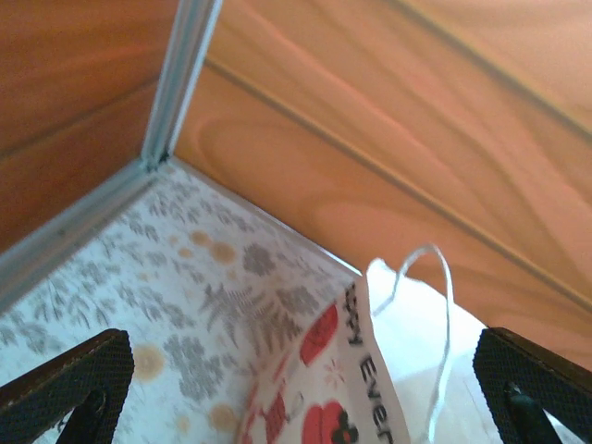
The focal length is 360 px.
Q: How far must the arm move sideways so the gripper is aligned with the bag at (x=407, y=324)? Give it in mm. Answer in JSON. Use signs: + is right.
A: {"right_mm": 92}
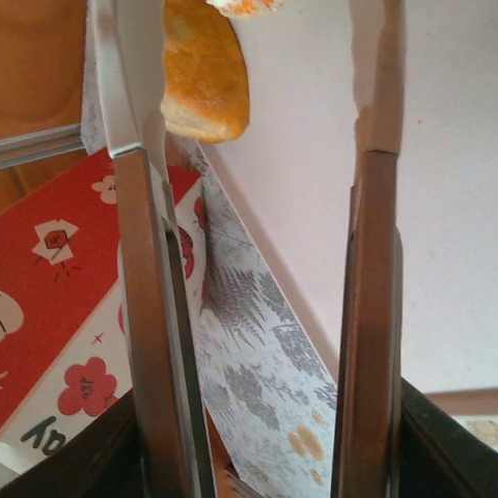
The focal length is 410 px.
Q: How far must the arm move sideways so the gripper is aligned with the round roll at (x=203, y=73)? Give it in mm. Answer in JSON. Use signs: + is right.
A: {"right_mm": -38}
